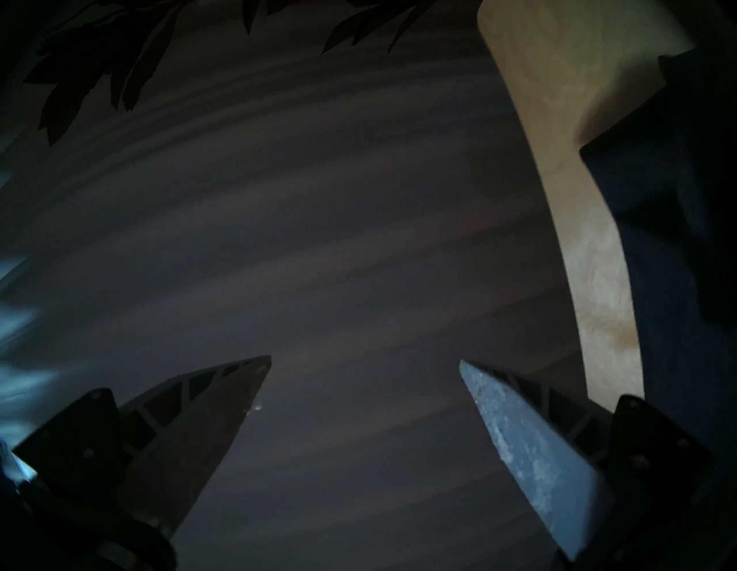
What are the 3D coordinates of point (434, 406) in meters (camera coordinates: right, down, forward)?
(0.194, 0.339, 0.752)

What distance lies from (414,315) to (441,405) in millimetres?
267

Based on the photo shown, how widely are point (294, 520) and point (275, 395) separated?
0.397 meters

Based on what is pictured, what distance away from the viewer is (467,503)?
768 mm

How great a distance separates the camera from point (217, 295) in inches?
26.69

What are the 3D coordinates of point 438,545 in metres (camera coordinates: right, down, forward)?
(0.238, 0.841, 0.758)

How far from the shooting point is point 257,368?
9.6 cm

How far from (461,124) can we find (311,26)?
0.531 meters

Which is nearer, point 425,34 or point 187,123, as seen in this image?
point 187,123

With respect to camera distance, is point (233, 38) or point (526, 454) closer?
point (526, 454)

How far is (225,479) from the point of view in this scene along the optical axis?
0.691 meters

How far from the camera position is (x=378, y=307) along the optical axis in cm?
72.6

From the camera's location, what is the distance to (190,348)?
670mm

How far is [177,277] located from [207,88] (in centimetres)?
52.6

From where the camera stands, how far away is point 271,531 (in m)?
0.705

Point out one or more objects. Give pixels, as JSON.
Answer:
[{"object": "black pants", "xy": [678, 239]}]

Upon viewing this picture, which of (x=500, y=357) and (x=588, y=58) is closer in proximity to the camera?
(x=588, y=58)

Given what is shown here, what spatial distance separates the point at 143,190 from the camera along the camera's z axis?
657 millimetres
